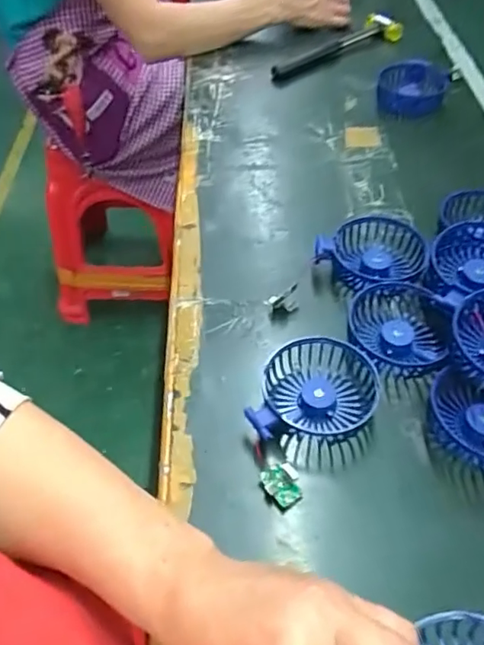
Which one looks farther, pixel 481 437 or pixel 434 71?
pixel 434 71

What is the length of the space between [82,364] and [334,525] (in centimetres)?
110.1

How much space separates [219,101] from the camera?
740 millimetres

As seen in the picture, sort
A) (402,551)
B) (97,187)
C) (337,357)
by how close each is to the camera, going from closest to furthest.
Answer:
(402,551), (337,357), (97,187)

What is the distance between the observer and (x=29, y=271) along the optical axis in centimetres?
154.9

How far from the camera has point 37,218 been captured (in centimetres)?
158.0

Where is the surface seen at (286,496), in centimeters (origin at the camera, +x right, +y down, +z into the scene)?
(3.2, 12.4, 37.8)

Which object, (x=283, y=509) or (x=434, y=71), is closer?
(x=283, y=509)

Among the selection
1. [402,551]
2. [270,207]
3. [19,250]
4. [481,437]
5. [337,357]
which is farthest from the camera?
[19,250]

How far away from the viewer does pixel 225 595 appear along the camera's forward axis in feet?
0.854

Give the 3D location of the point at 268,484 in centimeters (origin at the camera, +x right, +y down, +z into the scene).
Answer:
(1.9, 11.7, 38.3)

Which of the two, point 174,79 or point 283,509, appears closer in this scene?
point 283,509

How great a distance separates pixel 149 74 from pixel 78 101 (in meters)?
0.132

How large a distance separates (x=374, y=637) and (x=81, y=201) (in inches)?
41.76

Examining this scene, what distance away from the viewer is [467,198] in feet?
1.815

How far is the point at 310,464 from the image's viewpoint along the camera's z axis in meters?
0.419

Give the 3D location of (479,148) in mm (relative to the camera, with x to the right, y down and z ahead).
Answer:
(269, -197, 619)

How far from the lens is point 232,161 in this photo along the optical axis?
0.650 meters

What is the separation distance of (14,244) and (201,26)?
103.9 centimetres

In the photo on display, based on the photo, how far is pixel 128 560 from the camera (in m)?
0.275

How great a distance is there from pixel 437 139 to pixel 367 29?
0.313 metres

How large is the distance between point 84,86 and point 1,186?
35.52 inches

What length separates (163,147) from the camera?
1.043m
